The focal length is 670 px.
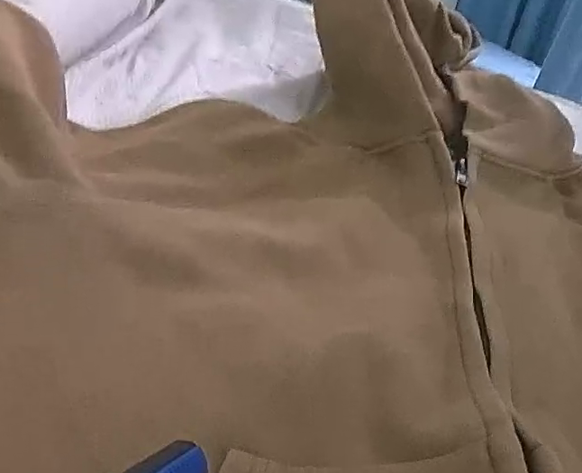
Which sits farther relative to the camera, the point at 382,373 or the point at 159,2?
the point at 159,2

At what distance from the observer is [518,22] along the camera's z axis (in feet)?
8.020

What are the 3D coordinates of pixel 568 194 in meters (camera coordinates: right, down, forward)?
(0.274, -0.045, 0.634)

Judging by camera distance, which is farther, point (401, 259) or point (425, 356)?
point (401, 259)

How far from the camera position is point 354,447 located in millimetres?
306

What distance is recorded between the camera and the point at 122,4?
776 millimetres

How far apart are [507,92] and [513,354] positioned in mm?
420

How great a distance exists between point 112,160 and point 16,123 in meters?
0.101

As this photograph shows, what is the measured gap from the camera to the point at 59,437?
28.1 centimetres

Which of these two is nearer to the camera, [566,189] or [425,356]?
[425,356]

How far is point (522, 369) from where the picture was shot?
1.221ft

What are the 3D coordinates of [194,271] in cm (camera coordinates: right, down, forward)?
(-5.9, 2.0, 40.6)

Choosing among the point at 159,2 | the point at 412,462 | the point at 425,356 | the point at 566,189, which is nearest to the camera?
the point at 412,462

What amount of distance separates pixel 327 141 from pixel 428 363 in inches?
13.23

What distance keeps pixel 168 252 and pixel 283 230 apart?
0.327 ft

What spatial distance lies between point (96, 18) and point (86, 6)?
2.3cm

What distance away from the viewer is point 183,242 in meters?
0.428

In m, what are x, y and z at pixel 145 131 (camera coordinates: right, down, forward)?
(-0.135, -0.096, 0.606)

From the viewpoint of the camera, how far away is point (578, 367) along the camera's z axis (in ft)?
1.263

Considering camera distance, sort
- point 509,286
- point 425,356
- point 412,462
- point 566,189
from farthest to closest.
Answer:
point 566,189 > point 509,286 > point 425,356 > point 412,462

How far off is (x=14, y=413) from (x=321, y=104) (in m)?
0.530

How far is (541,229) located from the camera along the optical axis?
1.796ft

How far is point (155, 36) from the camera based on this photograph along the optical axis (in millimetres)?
815
